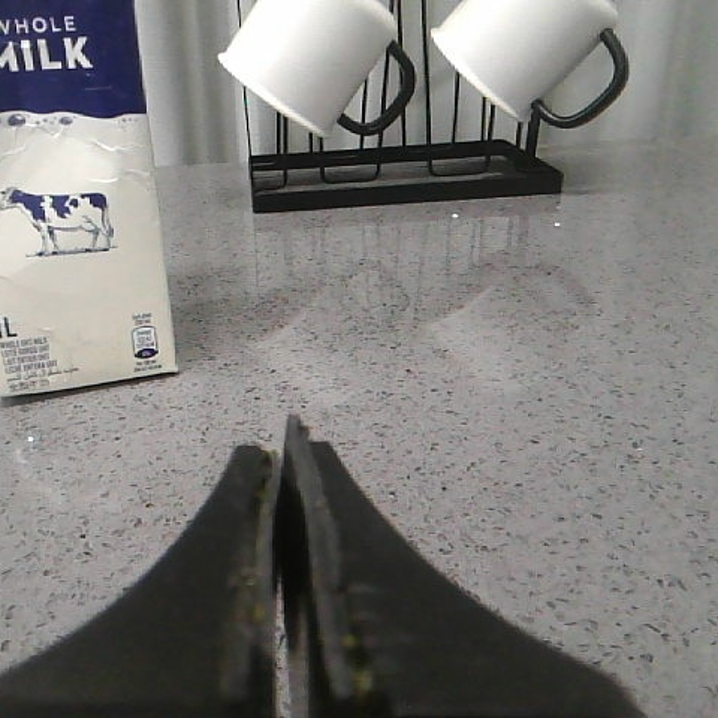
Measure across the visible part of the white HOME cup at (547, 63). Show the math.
Physical span: about 11.0 cm
Opposite edges: (450, 63), (627, 63)
Span in the image = 627 - 450 = 177 px
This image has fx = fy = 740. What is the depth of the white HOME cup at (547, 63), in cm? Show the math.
Distance = focal length * physical span / span in the image = 740 * 11.0 / 177 = 46.0 cm
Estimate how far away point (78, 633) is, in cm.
6.1
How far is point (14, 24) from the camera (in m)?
0.251
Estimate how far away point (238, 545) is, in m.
0.077
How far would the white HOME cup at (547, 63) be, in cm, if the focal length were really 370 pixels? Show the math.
Distance = focal length * physical span / span in the image = 370 * 11.0 / 177 = 23.0 cm
